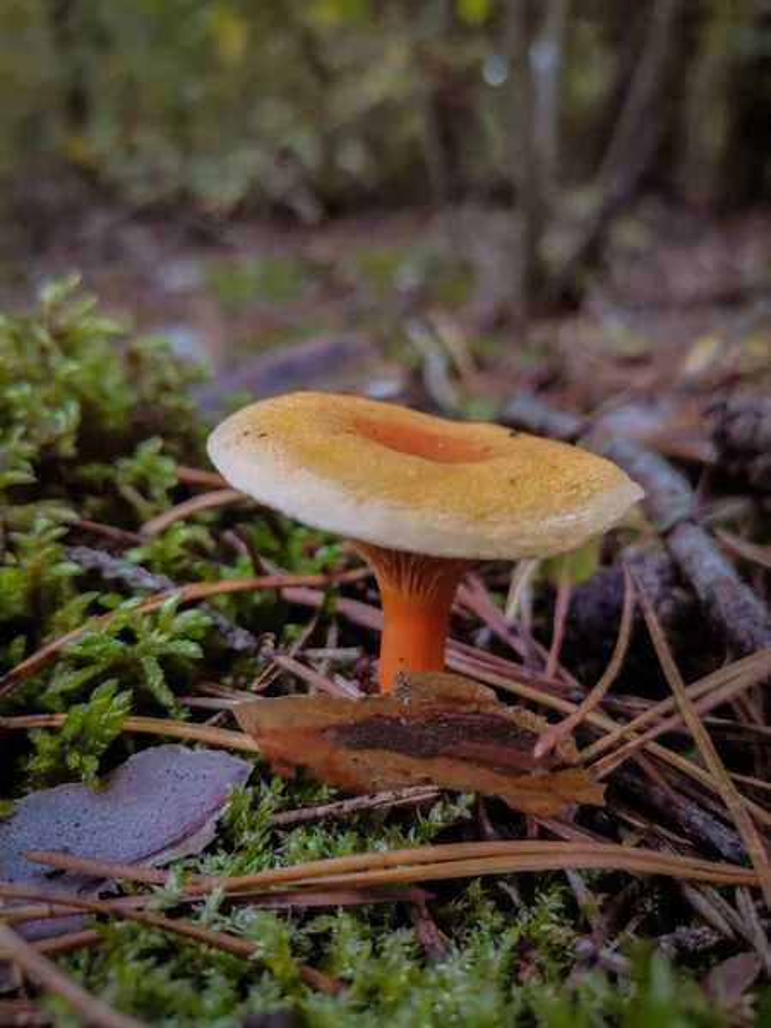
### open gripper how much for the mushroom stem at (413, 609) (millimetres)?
The mushroom stem at (413, 609) has a width of 8 millimetres.

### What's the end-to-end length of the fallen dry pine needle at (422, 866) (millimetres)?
The longest measurement of the fallen dry pine needle at (422, 866) is around 74 millimetres.

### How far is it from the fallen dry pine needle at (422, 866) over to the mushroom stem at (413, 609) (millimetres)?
The fallen dry pine needle at (422, 866) and the mushroom stem at (413, 609) sit about 28 millimetres from each other.

